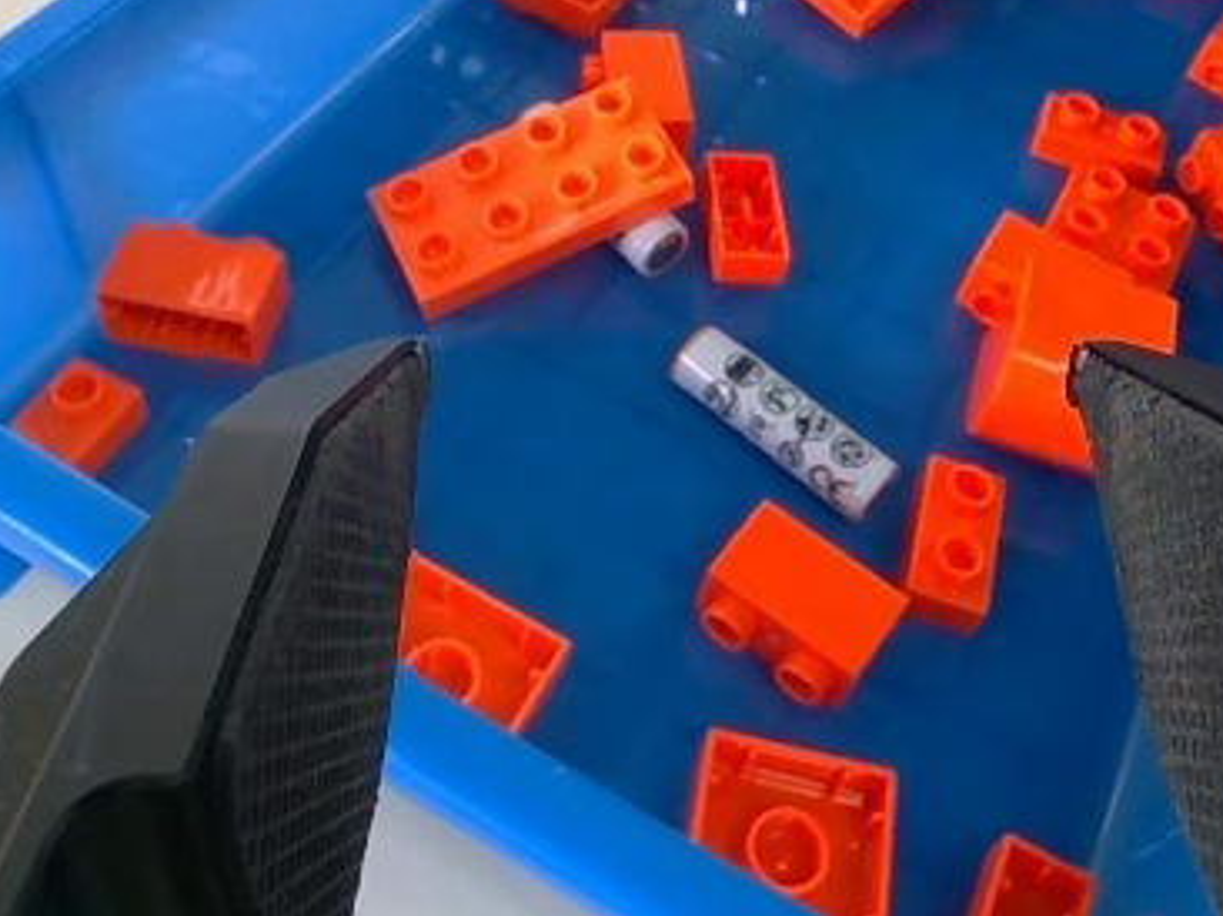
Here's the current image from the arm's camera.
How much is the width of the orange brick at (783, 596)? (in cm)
Roughly 2.9 cm.
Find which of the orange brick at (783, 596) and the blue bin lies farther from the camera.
The blue bin.
